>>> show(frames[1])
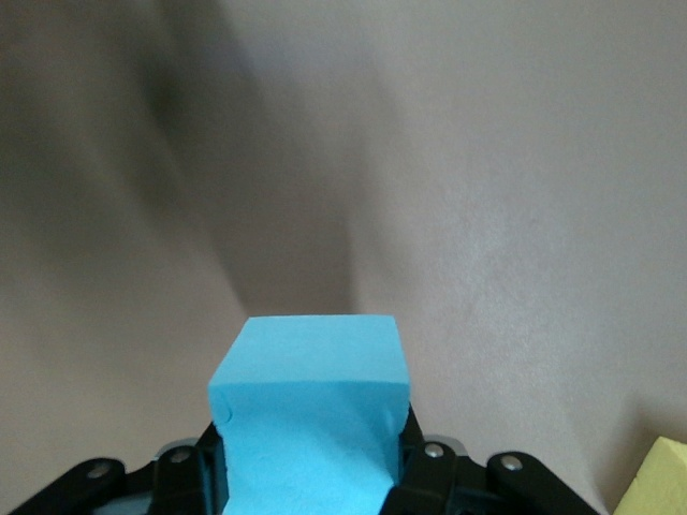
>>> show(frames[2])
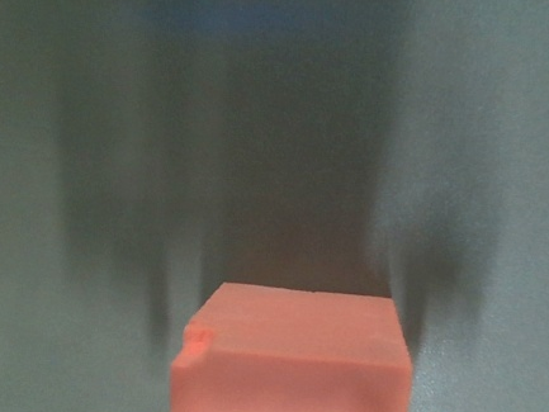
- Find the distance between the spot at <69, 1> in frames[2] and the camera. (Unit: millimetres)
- About 178 millimeters.
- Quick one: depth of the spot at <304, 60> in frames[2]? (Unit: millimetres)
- About 168 millimeters.
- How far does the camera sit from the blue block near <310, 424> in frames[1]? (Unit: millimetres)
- About 121 millimeters.
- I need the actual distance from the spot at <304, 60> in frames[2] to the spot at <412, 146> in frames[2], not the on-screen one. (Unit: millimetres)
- About 46 millimeters.
